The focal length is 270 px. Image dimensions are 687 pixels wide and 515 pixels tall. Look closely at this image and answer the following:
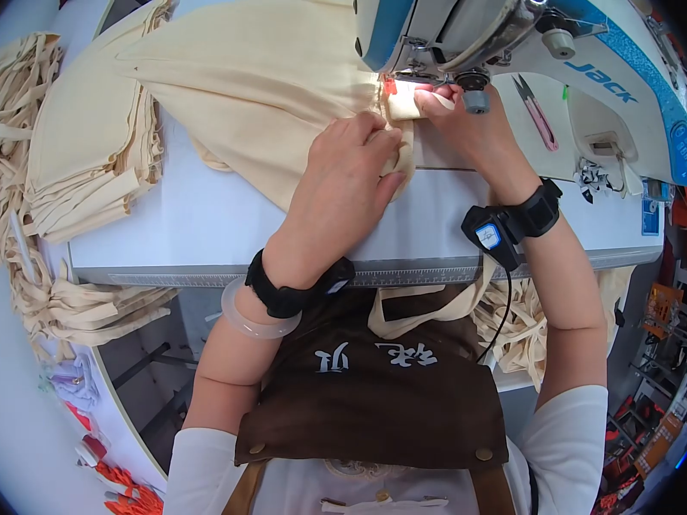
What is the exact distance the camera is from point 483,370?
24.1 cm

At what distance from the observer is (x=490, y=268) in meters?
0.252

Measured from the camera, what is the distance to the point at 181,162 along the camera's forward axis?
0.835 feet

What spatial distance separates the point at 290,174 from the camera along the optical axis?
0.774 ft

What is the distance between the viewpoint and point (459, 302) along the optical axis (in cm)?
27.9

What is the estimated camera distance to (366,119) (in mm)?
195

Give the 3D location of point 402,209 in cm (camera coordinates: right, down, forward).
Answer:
(5.9, -4.8, 25.9)

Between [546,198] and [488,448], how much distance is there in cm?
20.5

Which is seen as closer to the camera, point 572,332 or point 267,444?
point 267,444

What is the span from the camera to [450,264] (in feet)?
0.884

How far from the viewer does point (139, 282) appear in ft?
0.995

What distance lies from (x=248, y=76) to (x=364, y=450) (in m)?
0.312

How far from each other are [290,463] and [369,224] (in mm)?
201

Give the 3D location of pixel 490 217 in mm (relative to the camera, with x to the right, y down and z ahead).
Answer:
(123, -32, 194)

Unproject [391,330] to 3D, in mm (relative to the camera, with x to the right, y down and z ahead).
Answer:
(61, 91, 320)

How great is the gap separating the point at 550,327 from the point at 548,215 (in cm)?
16.5

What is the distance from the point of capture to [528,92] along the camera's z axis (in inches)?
8.64

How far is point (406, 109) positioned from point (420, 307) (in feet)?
0.970

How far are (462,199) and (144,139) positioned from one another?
35.9 centimetres
